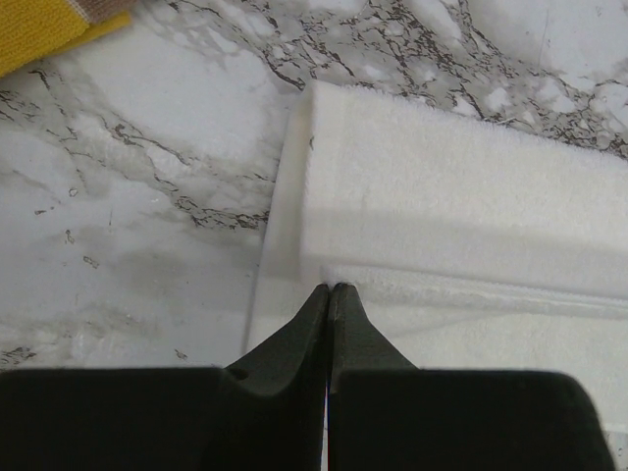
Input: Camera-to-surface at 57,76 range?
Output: 17.3 centimeters.
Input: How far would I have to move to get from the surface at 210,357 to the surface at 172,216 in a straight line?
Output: 6.5 centimeters.
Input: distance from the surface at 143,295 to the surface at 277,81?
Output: 11.0 centimeters.
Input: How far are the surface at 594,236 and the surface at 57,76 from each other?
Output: 29.0 centimeters.
